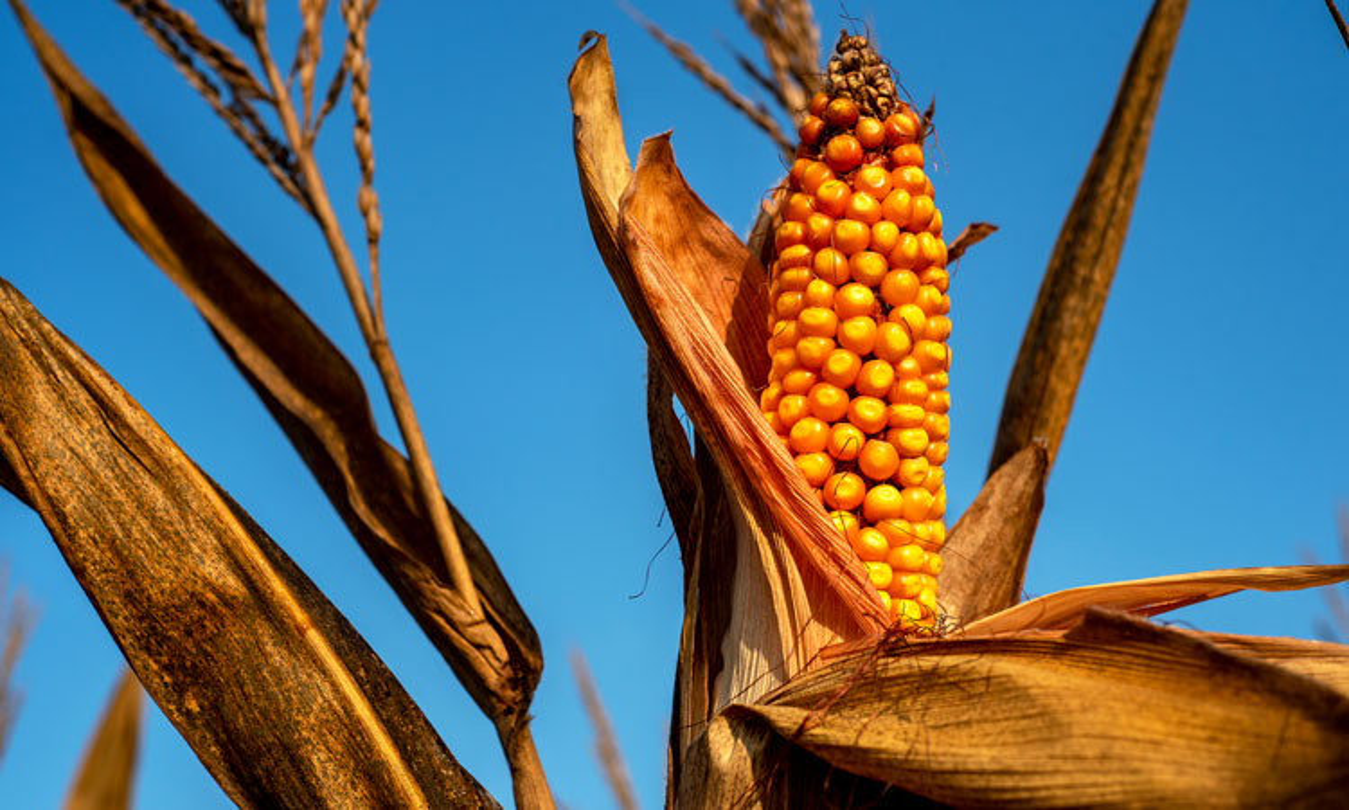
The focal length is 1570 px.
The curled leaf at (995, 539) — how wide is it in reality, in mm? Somewhere near 24 millimeters.
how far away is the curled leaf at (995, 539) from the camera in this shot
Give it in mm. 474 millimeters, roughly.
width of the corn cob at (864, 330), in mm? Around 45 millimeters, I'd say.
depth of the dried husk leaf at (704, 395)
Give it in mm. 382 millimeters.
